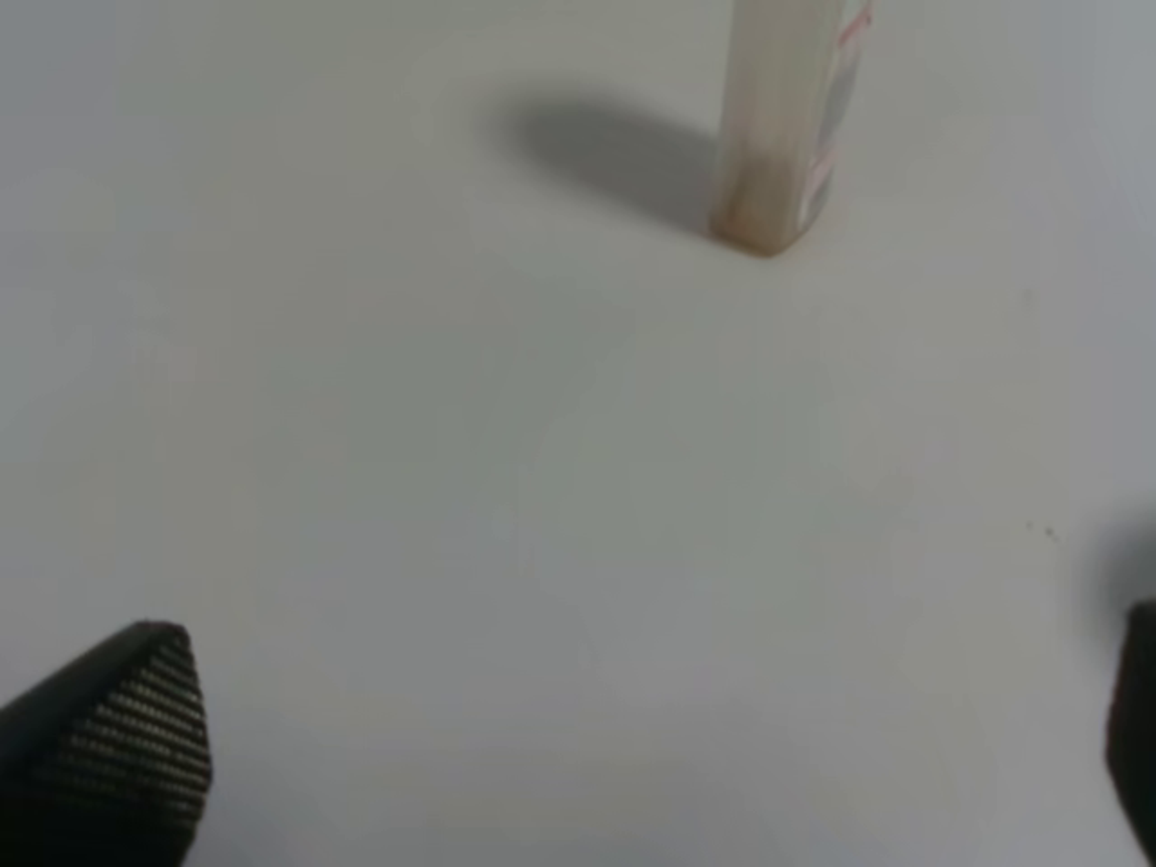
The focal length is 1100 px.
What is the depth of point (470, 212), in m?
0.493
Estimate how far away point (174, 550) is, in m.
0.382
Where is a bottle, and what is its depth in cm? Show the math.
Location: (792, 71)
Edge pixels: (722, 117), (837, 130)
Size in the image = sqrt((837 - 722)**2 + (130 - 117)**2) = 116 px
Physical size ~ 4.7 cm
Depth = focal length * physical size / size in the image = 1100 * 4.7 / 116 = 44.6 cm
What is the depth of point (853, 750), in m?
0.335
